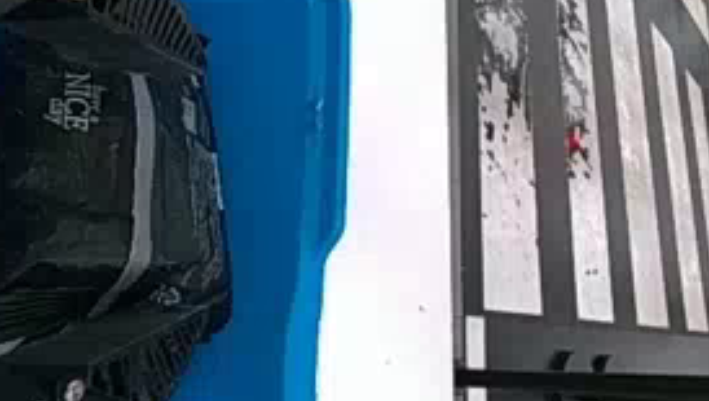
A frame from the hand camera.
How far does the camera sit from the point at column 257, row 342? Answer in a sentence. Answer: The estimated depth of the point at column 257, row 342 from the camera is 208 mm.
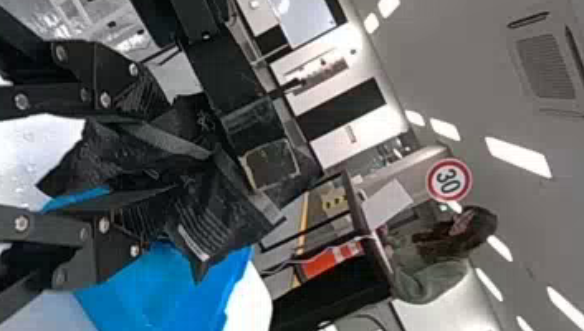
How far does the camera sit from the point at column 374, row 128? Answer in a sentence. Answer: The estimated depth of the point at column 374, row 128 from the camera is 6358 mm.
